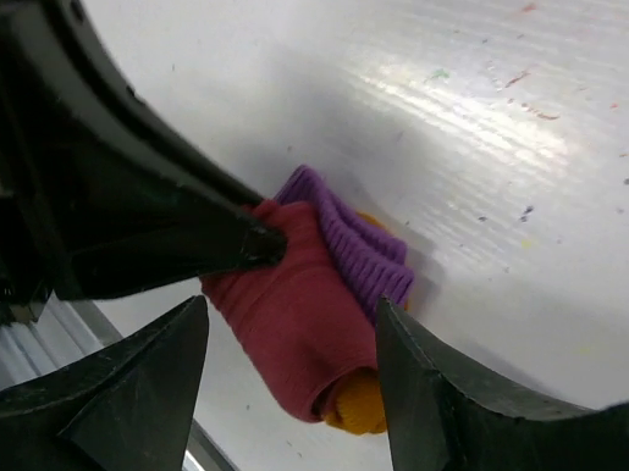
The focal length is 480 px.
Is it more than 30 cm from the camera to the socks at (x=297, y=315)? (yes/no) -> no
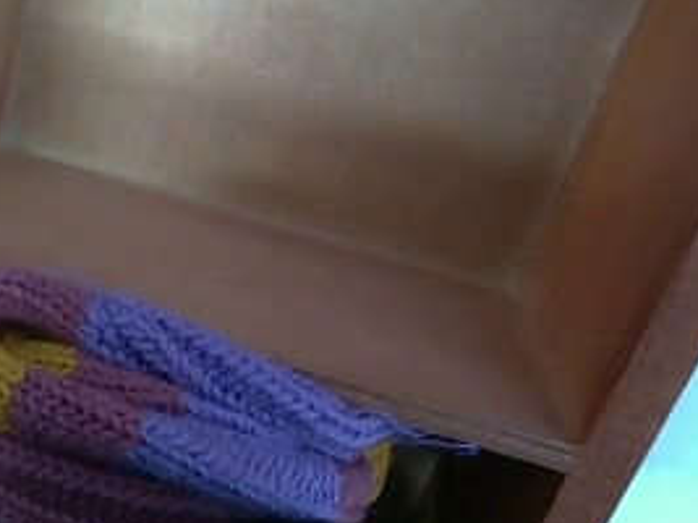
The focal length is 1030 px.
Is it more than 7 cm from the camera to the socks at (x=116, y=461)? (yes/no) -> yes
